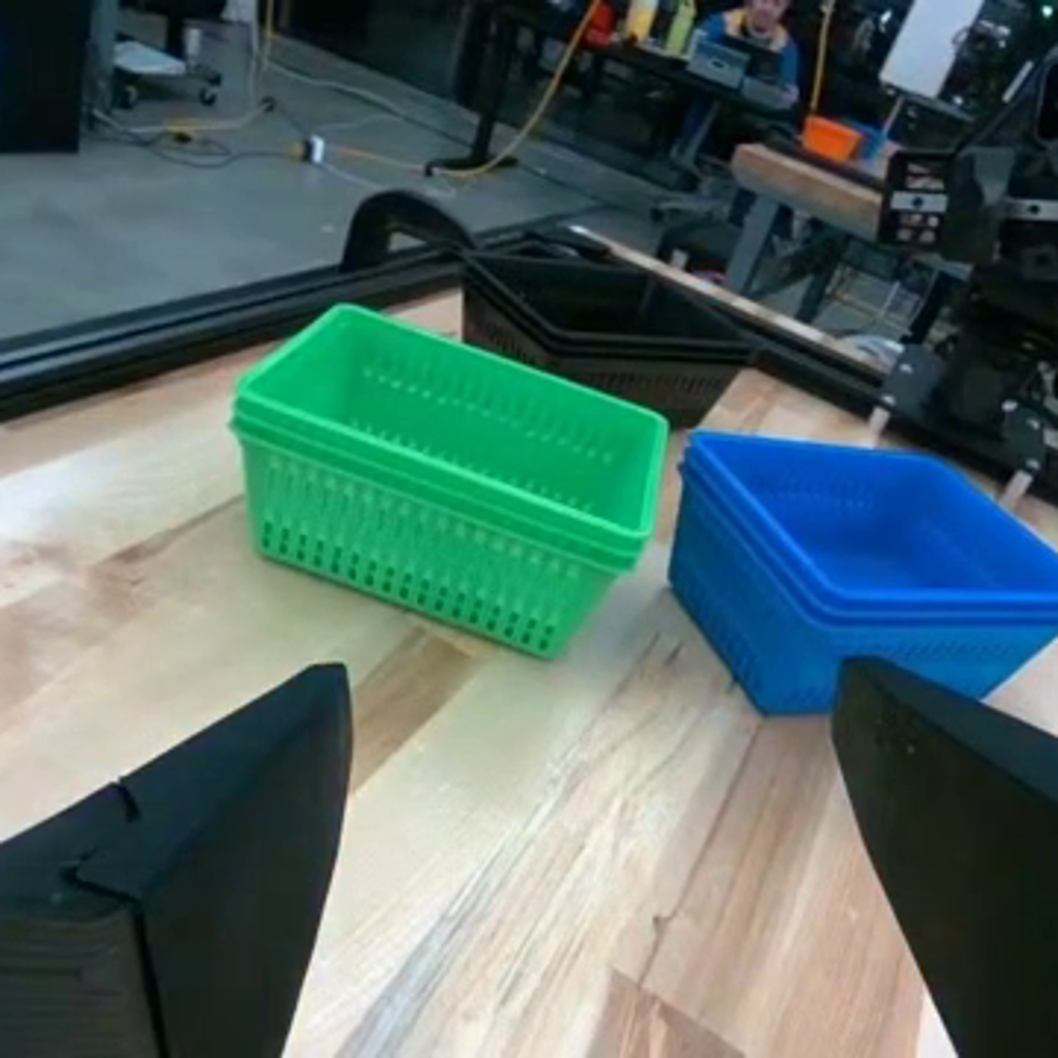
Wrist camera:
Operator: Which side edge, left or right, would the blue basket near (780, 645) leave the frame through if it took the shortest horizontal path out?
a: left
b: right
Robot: b
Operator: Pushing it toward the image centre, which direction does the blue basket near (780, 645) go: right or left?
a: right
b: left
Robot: b
